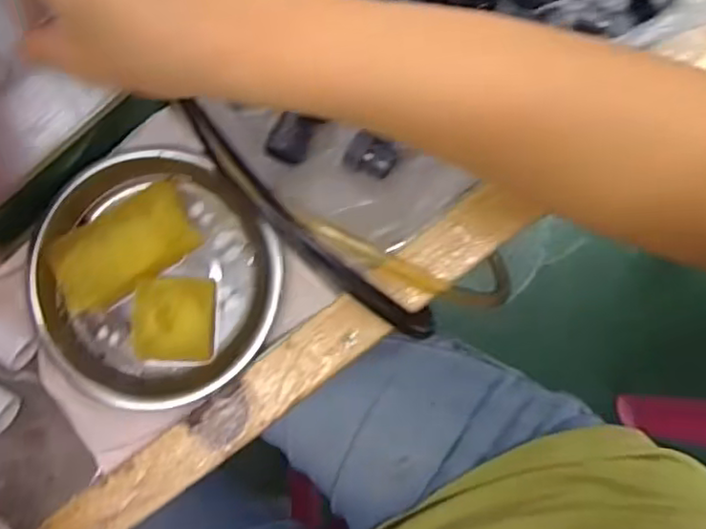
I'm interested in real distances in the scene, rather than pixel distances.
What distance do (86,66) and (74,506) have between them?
0.212 meters

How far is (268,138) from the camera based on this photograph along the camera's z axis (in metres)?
0.348

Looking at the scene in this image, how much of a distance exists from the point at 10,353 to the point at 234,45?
0.209 m

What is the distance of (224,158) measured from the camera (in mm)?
327

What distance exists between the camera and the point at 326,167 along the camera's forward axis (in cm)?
35.7

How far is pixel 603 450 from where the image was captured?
0.430m

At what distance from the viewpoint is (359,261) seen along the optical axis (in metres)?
0.318

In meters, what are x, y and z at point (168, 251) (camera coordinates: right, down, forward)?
(-0.098, -0.007, 0.345)

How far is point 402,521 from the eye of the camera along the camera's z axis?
0.428 metres

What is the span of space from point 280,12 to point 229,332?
0.570ft

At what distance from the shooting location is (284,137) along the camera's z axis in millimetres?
347

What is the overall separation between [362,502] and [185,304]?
0.209 m

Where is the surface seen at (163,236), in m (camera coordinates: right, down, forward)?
(-0.100, -0.015, 0.344)

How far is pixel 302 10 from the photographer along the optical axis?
0.245m

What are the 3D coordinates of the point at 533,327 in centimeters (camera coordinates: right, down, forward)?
(24.9, 8.7, 97.8)

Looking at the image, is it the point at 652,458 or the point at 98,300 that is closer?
the point at 98,300

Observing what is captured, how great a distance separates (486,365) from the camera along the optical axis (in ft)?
1.576

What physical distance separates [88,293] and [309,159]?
0.139m

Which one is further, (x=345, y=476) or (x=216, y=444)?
(x=345, y=476)

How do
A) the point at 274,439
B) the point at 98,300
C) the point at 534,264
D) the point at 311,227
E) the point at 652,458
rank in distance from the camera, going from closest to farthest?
the point at 311,227 → the point at 98,300 → the point at 652,458 → the point at 274,439 → the point at 534,264

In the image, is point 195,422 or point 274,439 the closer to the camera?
point 195,422

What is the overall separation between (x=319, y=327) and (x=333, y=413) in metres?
0.144

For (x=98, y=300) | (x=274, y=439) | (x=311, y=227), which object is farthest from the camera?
(x=274, y=439)
